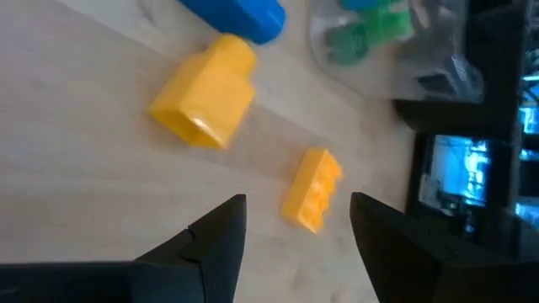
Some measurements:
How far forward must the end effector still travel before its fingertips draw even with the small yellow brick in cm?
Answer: 9.7
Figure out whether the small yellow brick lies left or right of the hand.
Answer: right
